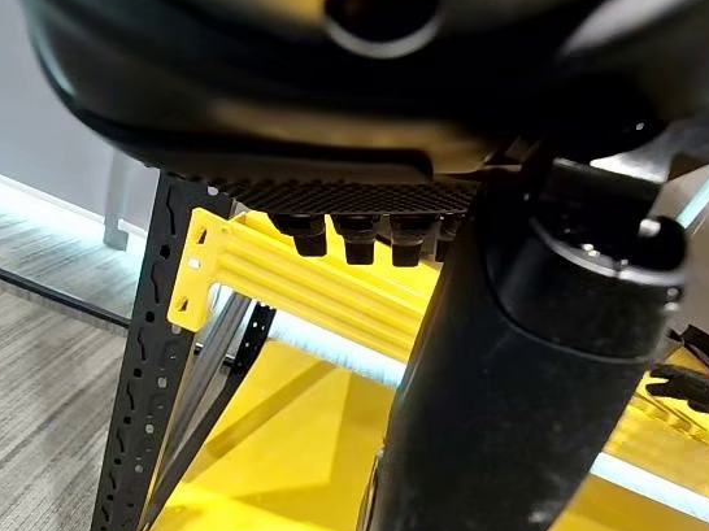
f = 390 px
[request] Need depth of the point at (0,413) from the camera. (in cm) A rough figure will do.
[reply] roughly 72 centimetres
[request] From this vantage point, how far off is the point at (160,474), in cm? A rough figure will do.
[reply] roughly 44 centimetres
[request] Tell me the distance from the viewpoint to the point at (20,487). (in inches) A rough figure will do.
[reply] roughly 24 inches
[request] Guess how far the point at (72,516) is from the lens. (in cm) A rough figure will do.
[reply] roughly 61 centimetres
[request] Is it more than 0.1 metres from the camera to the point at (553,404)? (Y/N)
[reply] N
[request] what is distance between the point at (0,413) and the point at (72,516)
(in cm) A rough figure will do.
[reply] roughly 24 centimetres
